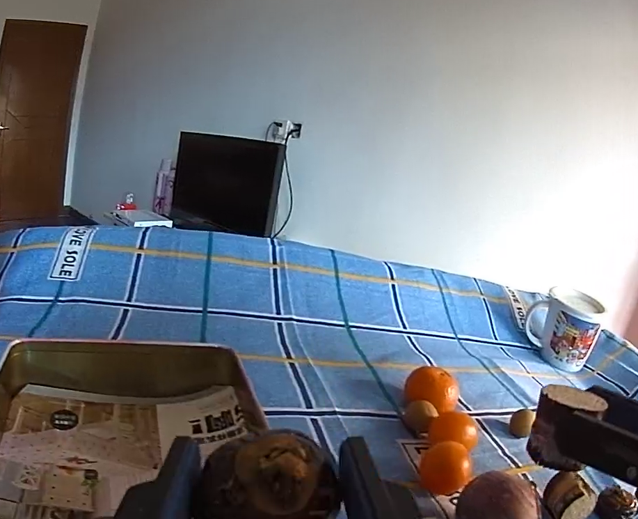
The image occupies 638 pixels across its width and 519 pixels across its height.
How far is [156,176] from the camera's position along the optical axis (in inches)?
105.42

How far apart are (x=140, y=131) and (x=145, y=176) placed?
38.1 centimetres

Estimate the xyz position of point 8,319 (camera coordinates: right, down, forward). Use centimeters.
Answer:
(-28.5, 4.3, 31.5)

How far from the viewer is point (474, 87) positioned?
4.313 ft

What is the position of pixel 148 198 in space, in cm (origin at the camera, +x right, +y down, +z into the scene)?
(-114.5, -45.2, 273.8)

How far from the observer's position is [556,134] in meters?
1.149

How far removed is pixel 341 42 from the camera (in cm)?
165.9

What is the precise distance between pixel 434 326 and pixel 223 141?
5.333ft

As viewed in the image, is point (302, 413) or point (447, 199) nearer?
point (302, 413)

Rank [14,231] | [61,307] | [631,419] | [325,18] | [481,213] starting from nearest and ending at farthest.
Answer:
[631,419] → [61,307] → [14,231] → [481,213] → [325,18]

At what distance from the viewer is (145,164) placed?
2.769m

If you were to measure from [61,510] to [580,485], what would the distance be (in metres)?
0.319

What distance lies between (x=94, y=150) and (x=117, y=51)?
957mm

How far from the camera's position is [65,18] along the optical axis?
3.237 meters

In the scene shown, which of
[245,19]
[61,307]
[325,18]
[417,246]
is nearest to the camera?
[61,307]

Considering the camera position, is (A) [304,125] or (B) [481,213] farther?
(A) [304,125]

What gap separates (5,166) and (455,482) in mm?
4478

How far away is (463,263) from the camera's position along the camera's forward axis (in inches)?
54.99

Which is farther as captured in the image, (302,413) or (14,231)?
(14,231)

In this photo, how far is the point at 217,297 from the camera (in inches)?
17.14

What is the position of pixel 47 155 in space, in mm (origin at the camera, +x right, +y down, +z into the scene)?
(-2665, -1191, 3602)

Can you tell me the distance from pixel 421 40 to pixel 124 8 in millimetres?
2983

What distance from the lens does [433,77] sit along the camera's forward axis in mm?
1411
